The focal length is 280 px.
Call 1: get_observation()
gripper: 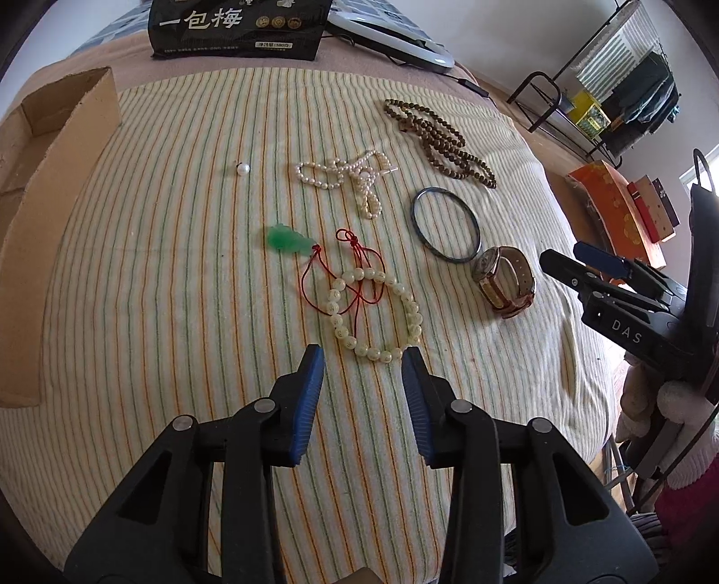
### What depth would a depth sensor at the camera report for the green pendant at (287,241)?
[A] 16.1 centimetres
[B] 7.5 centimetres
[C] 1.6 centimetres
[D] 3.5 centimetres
A

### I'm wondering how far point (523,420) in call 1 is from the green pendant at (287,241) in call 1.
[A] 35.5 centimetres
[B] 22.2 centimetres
B

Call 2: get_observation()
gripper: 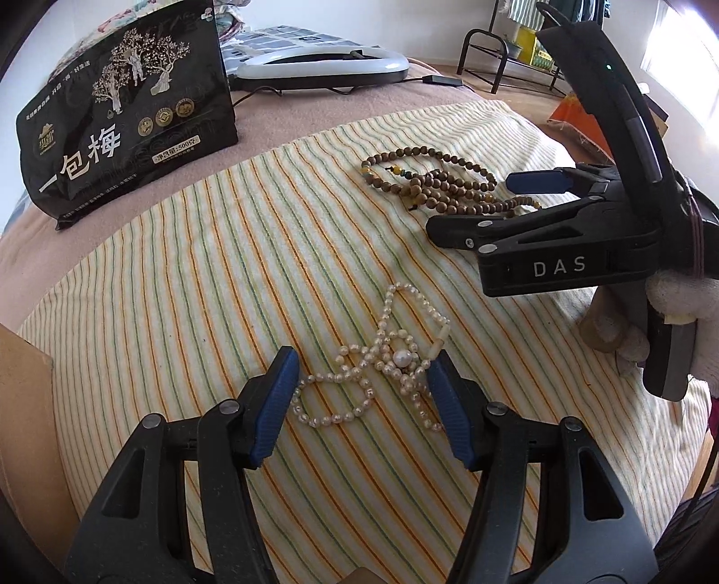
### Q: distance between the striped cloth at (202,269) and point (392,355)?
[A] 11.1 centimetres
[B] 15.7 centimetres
A

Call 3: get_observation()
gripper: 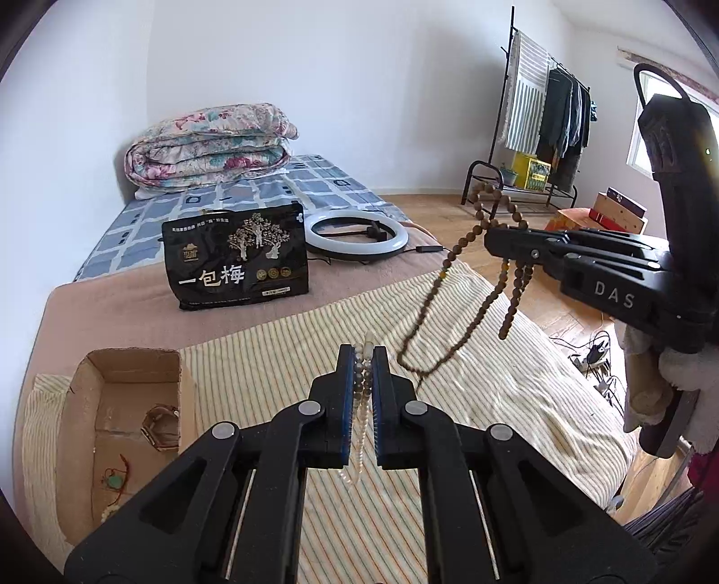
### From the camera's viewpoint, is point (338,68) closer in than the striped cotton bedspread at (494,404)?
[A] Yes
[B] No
B

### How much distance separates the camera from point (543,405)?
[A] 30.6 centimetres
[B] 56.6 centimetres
A

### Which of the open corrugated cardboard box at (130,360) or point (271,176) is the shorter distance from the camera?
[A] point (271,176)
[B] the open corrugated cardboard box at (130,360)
B

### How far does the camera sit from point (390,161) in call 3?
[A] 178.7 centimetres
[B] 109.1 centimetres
A

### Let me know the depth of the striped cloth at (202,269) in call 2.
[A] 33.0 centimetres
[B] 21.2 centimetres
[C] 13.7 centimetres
C

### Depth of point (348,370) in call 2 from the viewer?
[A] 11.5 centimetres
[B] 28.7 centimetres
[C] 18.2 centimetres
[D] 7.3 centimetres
A

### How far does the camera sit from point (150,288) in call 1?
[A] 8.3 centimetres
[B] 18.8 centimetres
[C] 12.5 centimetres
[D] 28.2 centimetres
C

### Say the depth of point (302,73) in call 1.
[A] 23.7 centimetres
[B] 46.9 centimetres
A

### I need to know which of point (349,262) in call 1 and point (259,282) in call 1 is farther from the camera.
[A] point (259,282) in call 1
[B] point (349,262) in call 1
B

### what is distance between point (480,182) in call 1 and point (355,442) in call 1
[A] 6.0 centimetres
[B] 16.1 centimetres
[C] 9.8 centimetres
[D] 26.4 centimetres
D

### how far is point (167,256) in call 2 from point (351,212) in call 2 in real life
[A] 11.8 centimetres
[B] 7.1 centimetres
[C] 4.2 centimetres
A

